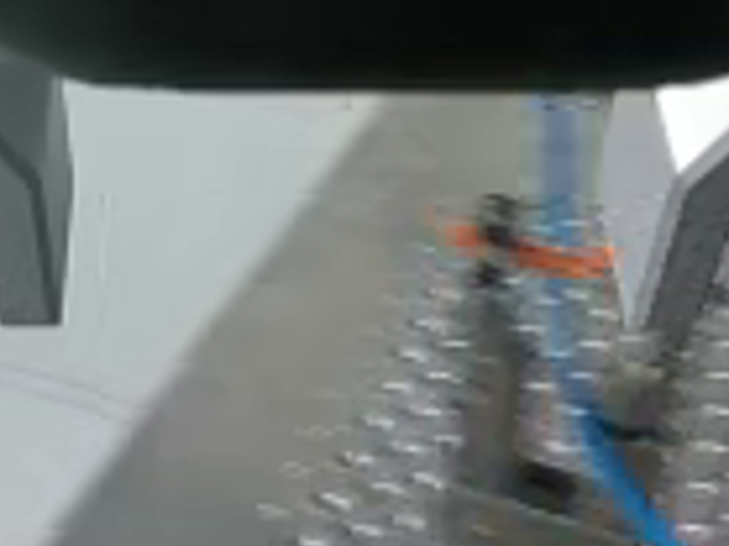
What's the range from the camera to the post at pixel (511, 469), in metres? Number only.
0.240
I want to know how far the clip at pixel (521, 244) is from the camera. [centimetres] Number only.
23.0
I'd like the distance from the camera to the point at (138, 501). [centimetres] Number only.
42.9
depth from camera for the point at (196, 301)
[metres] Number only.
1.539
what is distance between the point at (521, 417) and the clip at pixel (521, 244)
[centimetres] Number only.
2.7
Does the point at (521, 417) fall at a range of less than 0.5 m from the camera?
yes
